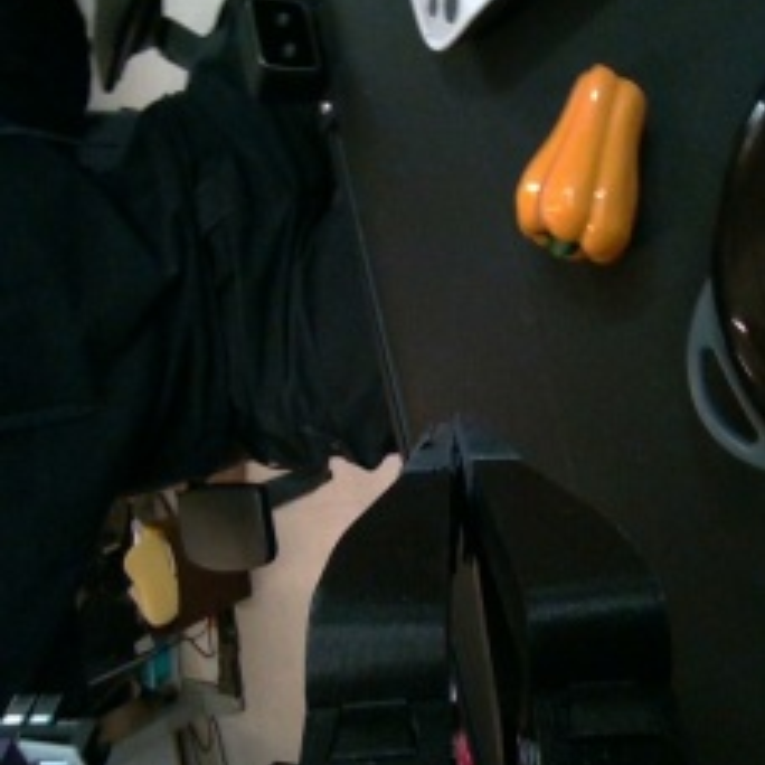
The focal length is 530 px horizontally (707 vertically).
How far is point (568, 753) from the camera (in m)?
0.066
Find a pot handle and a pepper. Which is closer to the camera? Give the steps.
Pot handle: at (763, 451), depth ≈ 17.3 cm
Pepper: at (578, 196), depth ≈ 21.3 cm
Comparison: 17.3 < 21.3
Closer: pot handle
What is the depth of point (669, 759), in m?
0.065
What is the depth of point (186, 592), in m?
1.840
